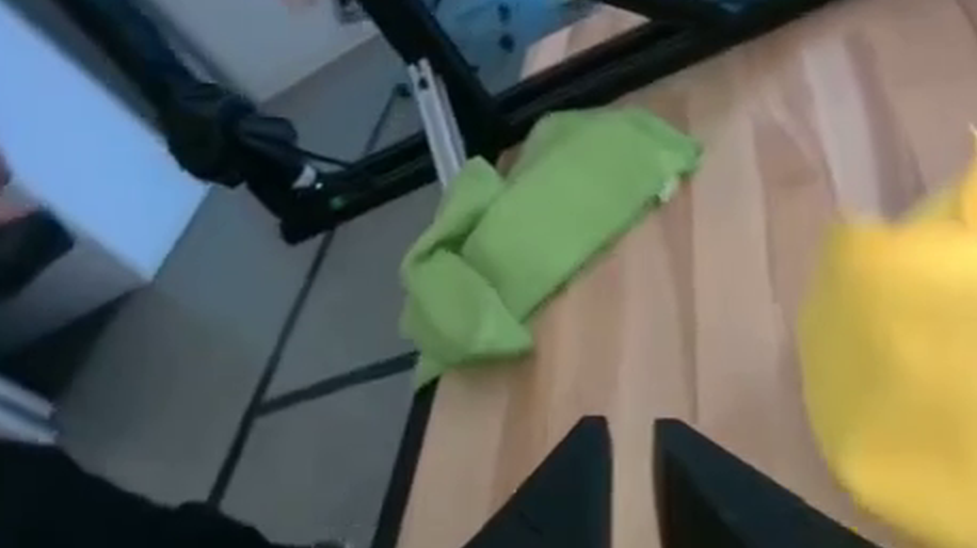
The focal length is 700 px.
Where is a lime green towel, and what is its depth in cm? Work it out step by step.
Position in the image: (525, 224)
Edge pixels: (416, 347), (632, 108)
Size in the image = √((632 − 416)² + (347 − 108)²) = 322 px
Physical size ≈ 24.1 cm
Distance = focal length × physical size ÷ size in the image = 700 × 24.1 ÷ 322 = 52.4 cm
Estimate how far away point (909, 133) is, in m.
0.395
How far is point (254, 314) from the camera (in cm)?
269.3
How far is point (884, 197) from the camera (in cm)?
37.6
